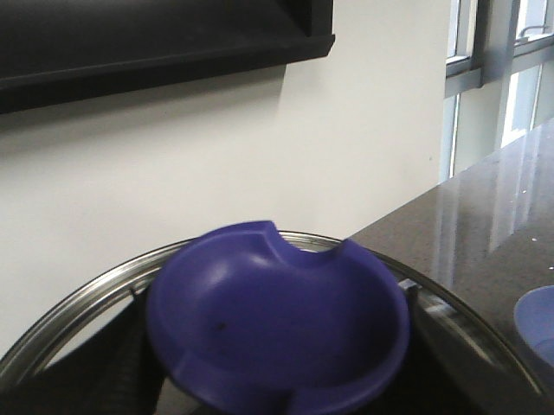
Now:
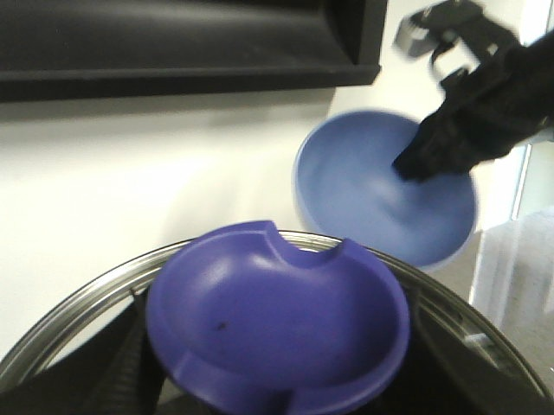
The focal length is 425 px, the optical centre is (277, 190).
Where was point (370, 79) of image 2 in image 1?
[325, 50]
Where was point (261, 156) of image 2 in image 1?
[217, 148]
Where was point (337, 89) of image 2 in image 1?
[289, 65]
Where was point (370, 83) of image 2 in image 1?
[326, 54]
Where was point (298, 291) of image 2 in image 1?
moved
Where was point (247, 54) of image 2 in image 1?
[190, 37]
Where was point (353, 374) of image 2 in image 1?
on the gripper
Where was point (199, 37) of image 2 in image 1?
[131, 22]
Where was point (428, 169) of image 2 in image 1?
moved
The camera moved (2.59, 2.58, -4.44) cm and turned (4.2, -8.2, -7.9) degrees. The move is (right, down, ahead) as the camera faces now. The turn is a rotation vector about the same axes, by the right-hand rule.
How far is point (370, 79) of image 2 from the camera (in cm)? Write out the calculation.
In image 1: (325, 50)
Lens distortion: small
Corrected for the turn = (325, 50) rotated by (-4.2, 8.2, 7.9) degrees = (403, 92)
Shift in x = 403 - 370 = 33 px
Pixels from centre = 403 - 277 = 126 px
Depth = (focal length * move right - pixels from centre * move ahead) / shift = (425 * 2.59 - 126 * (-4.44)) / 33 = (1100.75 - (-559.44)) / 33 = 1660.19 / 33 = 50.3 cm
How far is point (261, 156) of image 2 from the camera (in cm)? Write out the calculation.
In image 1: (217, 148)
Lens distortion: small
Corrected for the turn = (217, 148) rotated by (-4.2, 8.2, 7.9) degrees = (282, 176)
Shift in x = 282 - 261 = 21 px
Pixels from centre = 282 - 277 = 5 px
Depth = (focal length * move right - pixels from centre * move ahead) / shift = (425 * 2.59 - 5 * (-4.44)) / 21 = (1100.75 - (-22.2)) / 21 = 1122.95 / 21 = 53.5 cm
